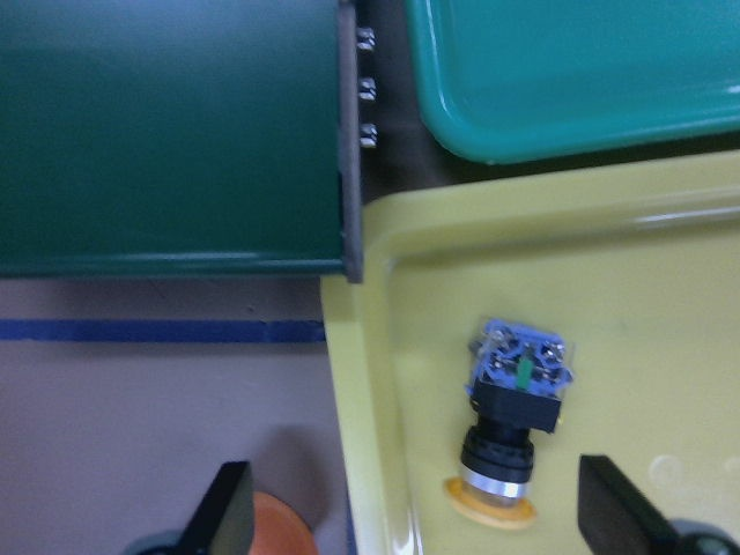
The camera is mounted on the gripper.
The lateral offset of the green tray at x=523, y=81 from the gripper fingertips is 5.0 centimeters to the right.
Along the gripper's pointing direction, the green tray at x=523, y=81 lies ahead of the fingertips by 7.7 centimeters.
